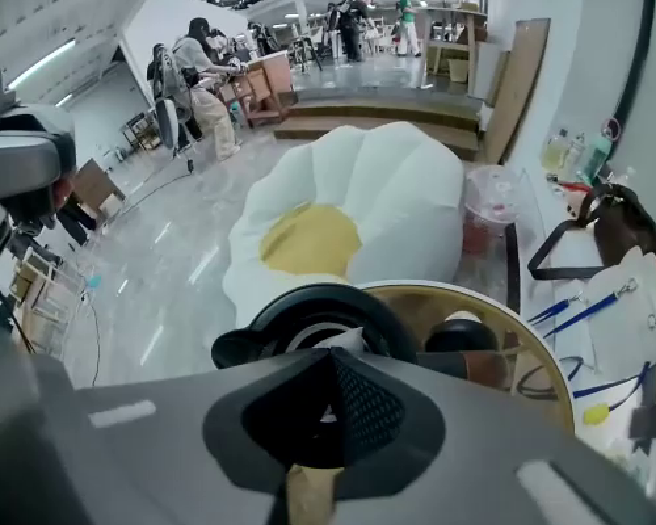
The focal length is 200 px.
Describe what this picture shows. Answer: A wide-angle view from a robot or hand-held gripper shows a large, bright room with a shiny grey floor, a flower-shaped white and yellow cushion seat, a round table with dark objects on it, and people in the background.
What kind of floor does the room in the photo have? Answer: A shiny, light grey floor
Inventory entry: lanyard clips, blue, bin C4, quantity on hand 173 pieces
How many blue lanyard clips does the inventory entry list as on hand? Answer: 173 pieces
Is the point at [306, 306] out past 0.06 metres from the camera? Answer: yes
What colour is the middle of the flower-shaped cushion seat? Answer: Yellow
